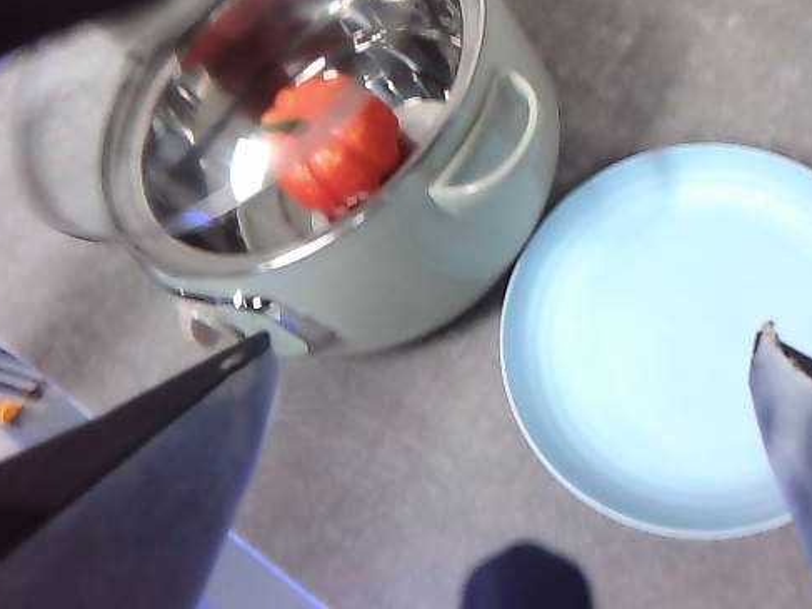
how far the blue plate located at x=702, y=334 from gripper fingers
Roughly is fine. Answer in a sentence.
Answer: The distance separating the blue plate from the fingertips is 278 mm.
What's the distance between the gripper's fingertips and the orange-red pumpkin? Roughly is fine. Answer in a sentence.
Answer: The Euclidean distance from the gripper fingertips to the orange-red pumpkin is 289 mm.
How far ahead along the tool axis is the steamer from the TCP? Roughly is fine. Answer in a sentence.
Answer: The approach depth from the fingertips to the steamer is about 227 mm.
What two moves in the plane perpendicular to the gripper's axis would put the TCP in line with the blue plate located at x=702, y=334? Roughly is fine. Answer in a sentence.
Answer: The gripper should go 98 mm to the right and 131 mm down.
